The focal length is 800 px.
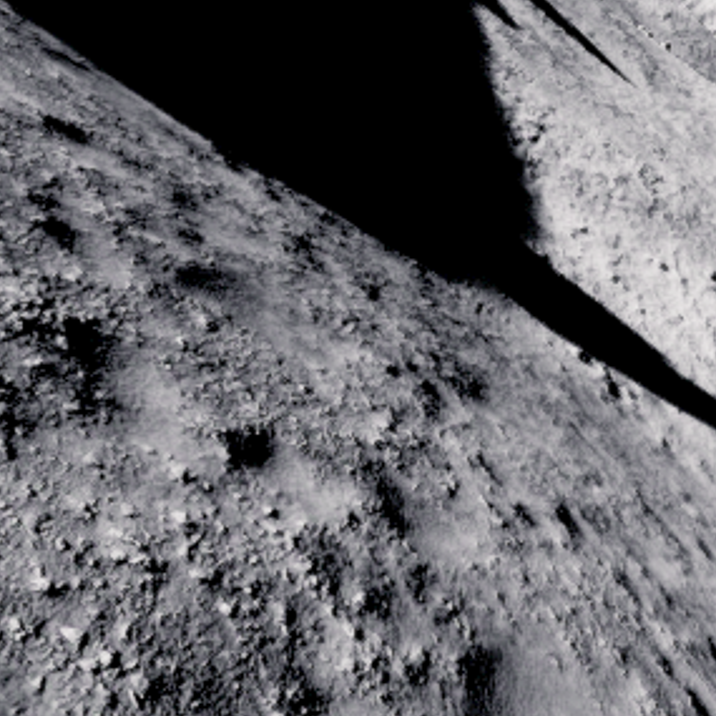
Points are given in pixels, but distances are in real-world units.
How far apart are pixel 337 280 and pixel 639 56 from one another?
70.0 metres

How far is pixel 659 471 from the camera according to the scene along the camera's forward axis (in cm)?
1331

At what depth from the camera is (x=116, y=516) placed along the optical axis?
3492 mm

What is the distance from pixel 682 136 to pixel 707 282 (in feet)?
101

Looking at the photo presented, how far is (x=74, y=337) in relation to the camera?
15.0 feet

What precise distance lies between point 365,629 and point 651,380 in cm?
1729

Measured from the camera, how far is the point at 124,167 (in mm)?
7946

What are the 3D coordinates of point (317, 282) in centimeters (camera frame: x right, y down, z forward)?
(-40, -79, 935)

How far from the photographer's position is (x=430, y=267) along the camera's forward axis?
15.4 meters

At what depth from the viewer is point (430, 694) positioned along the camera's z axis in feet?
12.4

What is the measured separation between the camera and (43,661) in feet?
8.57

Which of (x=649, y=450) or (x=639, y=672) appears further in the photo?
(x=649, y=450)

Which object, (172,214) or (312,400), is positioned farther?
(172,214)

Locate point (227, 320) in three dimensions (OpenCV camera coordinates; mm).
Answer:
(-963, -246, 6423)

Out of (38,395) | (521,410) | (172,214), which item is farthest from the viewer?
(521,410)

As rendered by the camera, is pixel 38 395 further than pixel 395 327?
No

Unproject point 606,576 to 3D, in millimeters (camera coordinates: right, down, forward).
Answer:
(2325, 2042, 7069)

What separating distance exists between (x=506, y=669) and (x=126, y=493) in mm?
2368

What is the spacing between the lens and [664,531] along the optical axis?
10.1m

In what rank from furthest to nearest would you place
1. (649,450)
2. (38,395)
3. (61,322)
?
(649,450) → (61,322) → (38,395)

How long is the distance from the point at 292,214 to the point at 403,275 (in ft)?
8.05

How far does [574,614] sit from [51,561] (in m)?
4.12

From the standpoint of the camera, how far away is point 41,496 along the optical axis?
3303mm
